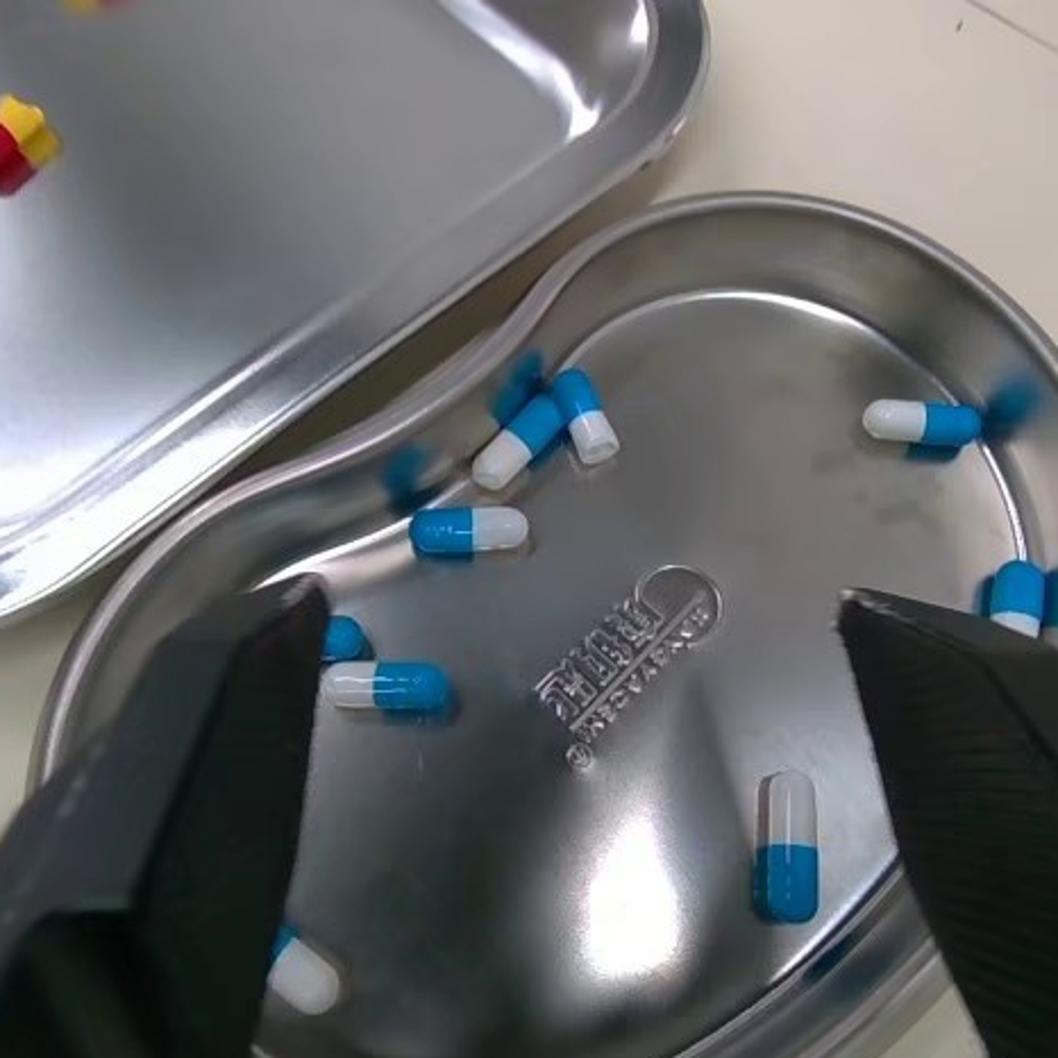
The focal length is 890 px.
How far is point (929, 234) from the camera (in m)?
0.197
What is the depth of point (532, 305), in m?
0.158
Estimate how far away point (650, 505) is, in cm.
16.5
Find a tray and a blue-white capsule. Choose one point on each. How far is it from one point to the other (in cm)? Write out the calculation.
Tray: at (525, 884), depth ≈ 13.9 cm
Blue-white capsule: at (897, 421), depth ≈ 16.4 cm
Difference across the image ≈ 10.4 cm
Depth difference = 16.4 - 13.9 = 2.5 cm
Straight-line distance = √(difference across the image² + depth difference²) = √(10.4² + 2.5²) = 10.7 cm
